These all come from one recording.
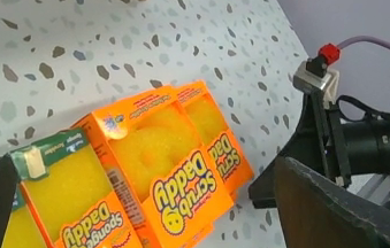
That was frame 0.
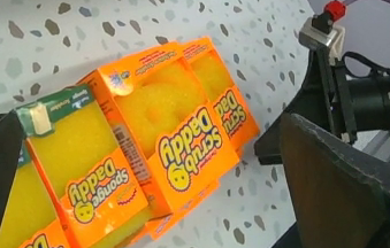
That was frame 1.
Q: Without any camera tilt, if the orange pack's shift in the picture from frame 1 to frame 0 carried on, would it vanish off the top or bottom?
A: bottom
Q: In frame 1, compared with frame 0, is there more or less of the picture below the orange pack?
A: more
